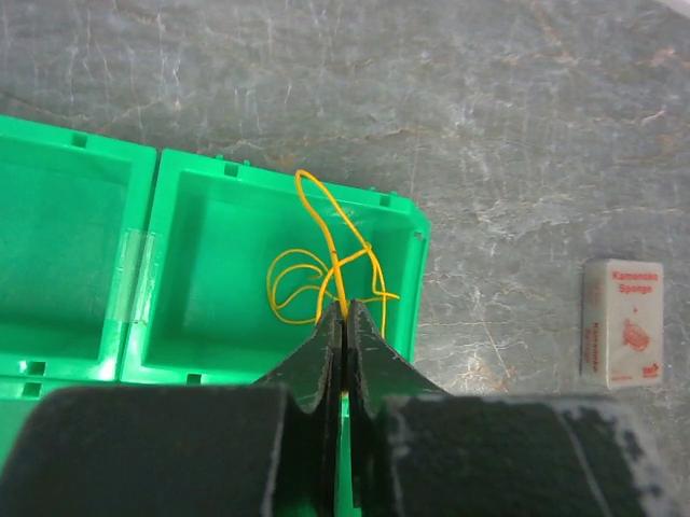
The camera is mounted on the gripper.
> Sweeping your eyes across from the left edge, would the sponge box at (621, 290) be seen after or before the midpoint?
a. after b. before
a
> For someone looking through this camera's viewfinder, is the sponge box at (621, 290) on their left or right?
a. left b. right
b
> Turned upside down by a half turn, would the image show the green tray at (76, 189) in its right half?
a. yes b. no
a
